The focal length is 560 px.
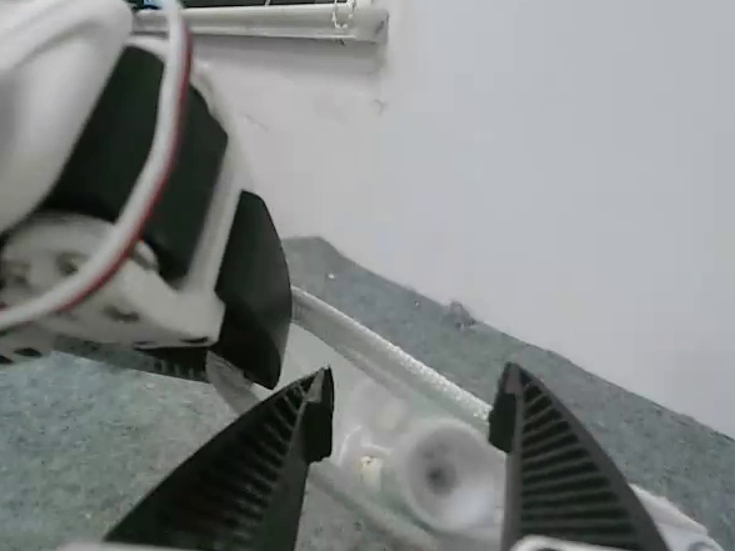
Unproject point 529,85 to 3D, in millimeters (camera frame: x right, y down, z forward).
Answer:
(126, -147, 434)

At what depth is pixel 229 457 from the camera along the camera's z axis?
0.314 ft

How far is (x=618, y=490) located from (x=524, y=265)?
0.401 meters

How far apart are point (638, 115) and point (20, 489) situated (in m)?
0.424

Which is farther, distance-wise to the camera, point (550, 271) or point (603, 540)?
point (550, 271)

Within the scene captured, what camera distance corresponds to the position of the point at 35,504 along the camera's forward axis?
0.278m

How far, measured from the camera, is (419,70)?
1.665ft

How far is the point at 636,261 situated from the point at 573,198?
0.067 m

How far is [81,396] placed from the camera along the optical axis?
0.353m

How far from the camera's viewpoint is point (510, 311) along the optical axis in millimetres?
491

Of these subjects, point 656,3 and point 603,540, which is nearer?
point 603,540

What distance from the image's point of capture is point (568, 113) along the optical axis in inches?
16.32

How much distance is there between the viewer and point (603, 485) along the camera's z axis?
0.087 meters

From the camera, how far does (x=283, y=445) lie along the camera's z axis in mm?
101

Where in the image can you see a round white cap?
(439, 475)

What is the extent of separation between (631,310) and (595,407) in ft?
0.273

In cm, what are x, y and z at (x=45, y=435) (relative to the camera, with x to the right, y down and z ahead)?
(-17.9, 8.9, 32.1)
